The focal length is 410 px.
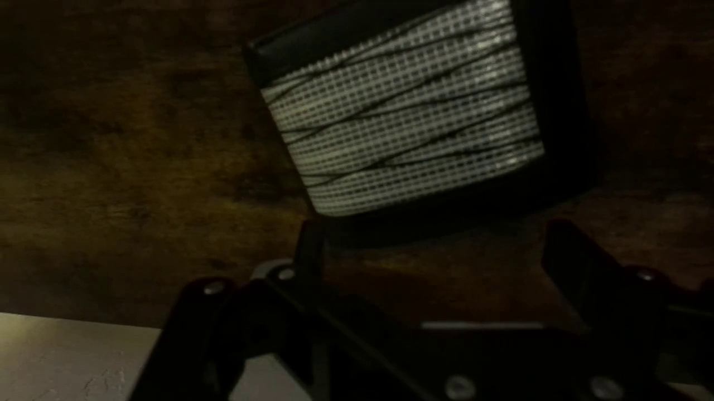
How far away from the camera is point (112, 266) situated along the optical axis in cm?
26.1

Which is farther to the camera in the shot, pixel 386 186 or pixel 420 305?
pixel 420 305

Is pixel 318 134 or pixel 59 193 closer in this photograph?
pixel 318 134

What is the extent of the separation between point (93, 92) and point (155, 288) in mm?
124

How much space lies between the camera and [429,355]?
76 millimetres

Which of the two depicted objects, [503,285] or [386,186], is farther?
[503,285]

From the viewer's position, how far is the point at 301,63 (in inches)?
5.83

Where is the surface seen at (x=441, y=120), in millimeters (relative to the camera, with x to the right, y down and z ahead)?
(28, -28, 140)

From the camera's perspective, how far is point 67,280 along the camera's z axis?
27.9 cm

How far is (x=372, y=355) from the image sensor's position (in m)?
0.080

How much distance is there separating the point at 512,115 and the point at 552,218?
0.063 metres

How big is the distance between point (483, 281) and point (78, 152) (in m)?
0.225

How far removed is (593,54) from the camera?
0.477 feet

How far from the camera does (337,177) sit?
15.9 cm

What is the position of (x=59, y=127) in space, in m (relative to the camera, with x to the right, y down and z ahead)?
(-0.160, -0.040, 0.219)

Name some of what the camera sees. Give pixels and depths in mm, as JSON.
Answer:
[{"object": "wallet", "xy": [413, 117], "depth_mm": 142}]

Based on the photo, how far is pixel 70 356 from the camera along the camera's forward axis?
300 mm

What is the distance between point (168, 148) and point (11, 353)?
0.245 metres
